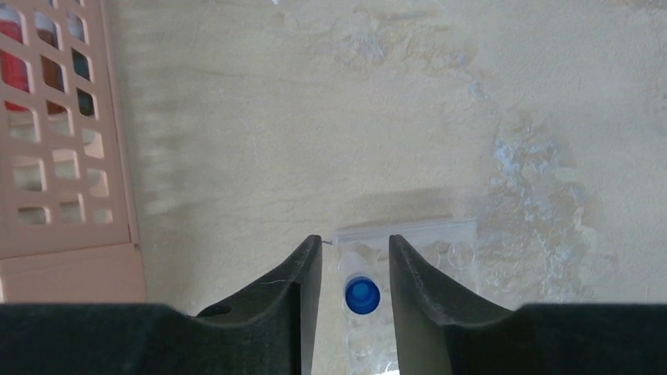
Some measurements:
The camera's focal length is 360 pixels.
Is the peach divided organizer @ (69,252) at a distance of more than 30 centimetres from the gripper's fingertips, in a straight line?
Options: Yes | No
No
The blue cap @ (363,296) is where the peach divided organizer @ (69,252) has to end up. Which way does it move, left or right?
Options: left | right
right
